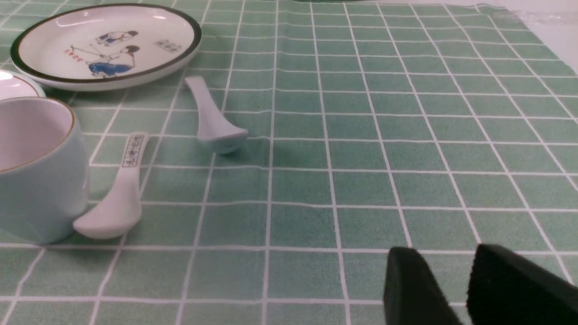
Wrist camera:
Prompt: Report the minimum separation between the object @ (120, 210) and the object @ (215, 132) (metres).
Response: 0.039

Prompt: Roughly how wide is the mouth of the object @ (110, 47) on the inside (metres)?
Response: 0.171

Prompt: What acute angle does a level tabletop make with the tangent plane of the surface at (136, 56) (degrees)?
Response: 1

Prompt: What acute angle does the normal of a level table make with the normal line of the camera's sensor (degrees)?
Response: 48

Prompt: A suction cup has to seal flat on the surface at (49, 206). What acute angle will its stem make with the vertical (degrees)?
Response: 79

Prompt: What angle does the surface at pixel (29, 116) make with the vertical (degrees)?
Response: 10

